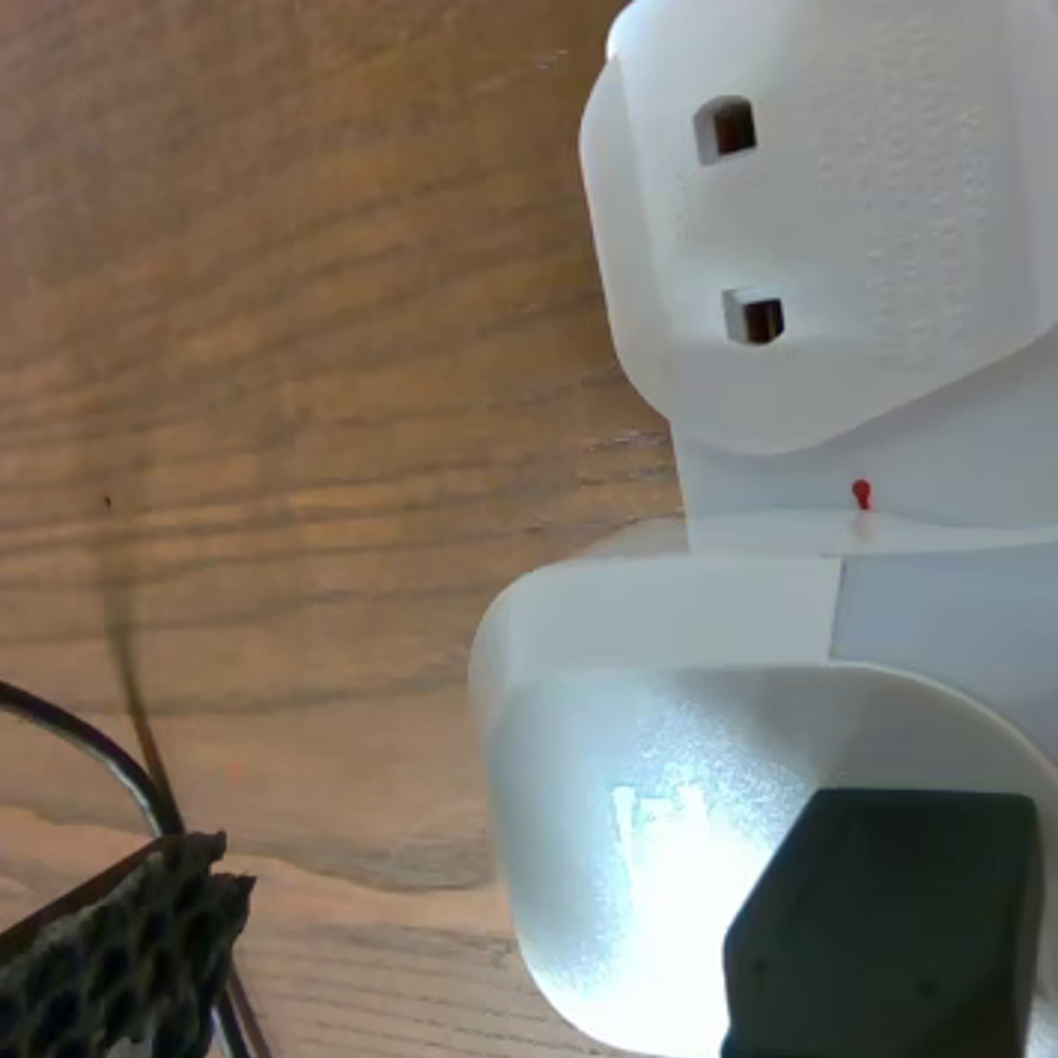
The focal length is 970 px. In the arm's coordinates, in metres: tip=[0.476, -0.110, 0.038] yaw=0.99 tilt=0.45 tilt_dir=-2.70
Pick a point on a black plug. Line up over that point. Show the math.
Black plug: at (877, 949)
Where the gripper would land: (665, 887)
Error right in the picture: about 0.026 m
Error up in the picture: about 0.019 m, after correcting for the viewing angle (in raw pixels, the point is below the landing spot)
Picture right, in the arm's axes = (cos(yaw), sin(yaw)) = (cos(0.99), sin(0.99)) = (0.549, 0.836)
Picture up, in the arm's axes = (-sin(yaw), cos(yaw)) = (-0.836, 0.549)
Move = error right * picture right + error up * picture up = 0.026 * (0.549, 0.836) + 0.019 * (-0.836, 0.549) = (-0.002, 0.032) m
Goal = tip + move = (0.476, -0.110) + (-0.002, 0.032) = (0.474, -0.078) m
Length of the move = sqrt((-0.002)^2 + 0.032^2) = 0.032 m
Lined up to begin with (within 0.02 m)? 0.032 >= 0.02, so no
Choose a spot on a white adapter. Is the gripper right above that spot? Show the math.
White adapter: at (964, 207)
Where the gripper would land: (665, 887)
Error right in the picture: about 0.022 m
Error up in the picture: about 0.065 m
Picture right, in the arm's axes = (cos(yaw), sin(yaw)) = (cos(0.99), sin(0.99)) = (0.549, 0.836)
Picture up, in the arm's axes = (-sin(yaw), cos(yaw)) = (-0.836, 0.549)
Move = error right * picture right + error up * picture up = 0.022 * (0.549, 0.836) + 0.065 * (-0.836, 0.549) = (-0.042, 0.054) m
Goal = tip + move = (0.476, -0.110) + (-0.042, 0.054) = (0.434, -0.056) m
Length of the move = sqrt((-0.042)^2 + 0.054^2) = 0.068 m
Lined up (within 0.02 m)? 0.068 >= 0.02, so no
